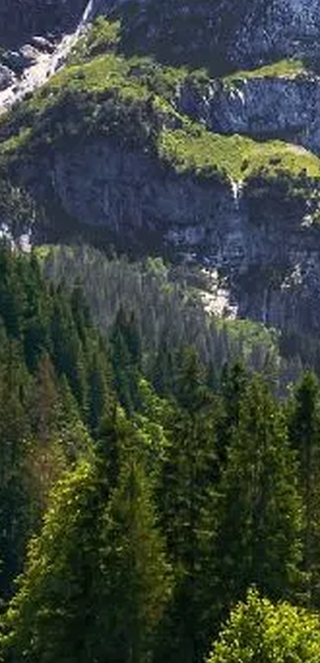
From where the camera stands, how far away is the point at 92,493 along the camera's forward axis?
7739cm

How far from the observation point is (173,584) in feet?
257

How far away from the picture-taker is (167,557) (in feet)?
260

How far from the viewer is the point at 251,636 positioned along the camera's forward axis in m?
68.9

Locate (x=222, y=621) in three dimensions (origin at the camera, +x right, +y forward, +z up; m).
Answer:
(2.37, 76.88, -11.07)

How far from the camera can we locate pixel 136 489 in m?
76.8

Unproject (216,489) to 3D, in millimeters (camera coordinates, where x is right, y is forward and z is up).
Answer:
(2242, 80021, -6302)

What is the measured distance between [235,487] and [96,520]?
249 inches

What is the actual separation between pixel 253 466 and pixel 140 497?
5652 mm

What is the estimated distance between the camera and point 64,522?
7890cm

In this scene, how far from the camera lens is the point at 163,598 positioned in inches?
2994

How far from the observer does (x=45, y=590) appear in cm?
7779

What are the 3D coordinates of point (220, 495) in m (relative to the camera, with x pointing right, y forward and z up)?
(2.38, 79.39, -6.48)

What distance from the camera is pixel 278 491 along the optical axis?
79930 millimetres
